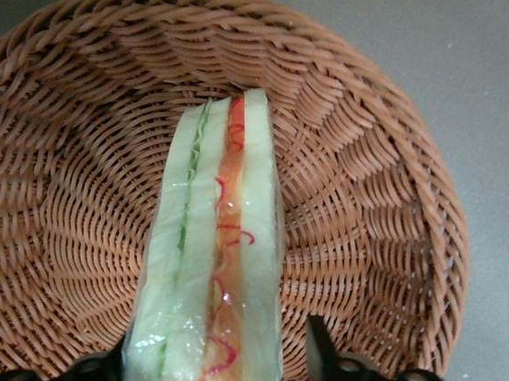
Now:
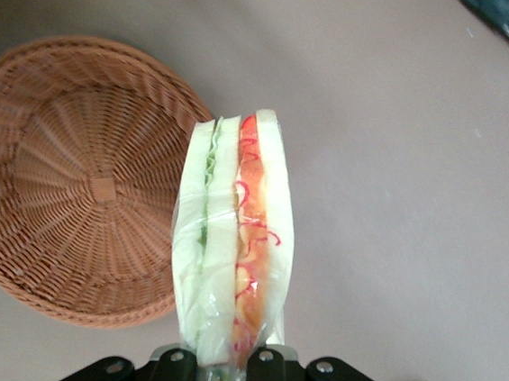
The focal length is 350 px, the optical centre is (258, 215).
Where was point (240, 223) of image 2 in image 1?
moved
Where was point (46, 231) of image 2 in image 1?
[92, 316]
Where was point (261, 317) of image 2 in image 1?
moved
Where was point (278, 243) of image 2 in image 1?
moved
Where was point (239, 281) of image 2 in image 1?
moved
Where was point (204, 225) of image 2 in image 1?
moved
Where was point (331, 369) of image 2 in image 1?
on the gripper
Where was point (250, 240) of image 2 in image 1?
moved
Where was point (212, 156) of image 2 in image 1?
moved
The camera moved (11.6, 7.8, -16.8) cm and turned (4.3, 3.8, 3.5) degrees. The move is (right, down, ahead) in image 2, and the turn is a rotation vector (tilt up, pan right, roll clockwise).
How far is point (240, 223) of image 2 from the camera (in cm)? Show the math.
Match in image 1: it moved, so can't triangulate
Estimated depth ≈ 13.9 cm
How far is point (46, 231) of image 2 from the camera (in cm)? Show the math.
Match in image 1: (92, 316)
Lens distortion: small
Corrected for the turn = (92, 316) rotated by (-4.3, -3.8, -3.5) degrees = (65, 361)
Disparity in y = 361 - 231 = 130 px
Pixels from centre = 361 - 215 = 146 px
Depth = (focal length · move down - pixels from centre · move ahead) / disparity = (350 · 7.8 - 146 · (-16.8)) / 130 = (2730 - (-2452.8)) / 130 = 5182.8 / 130 = 39.9 cm
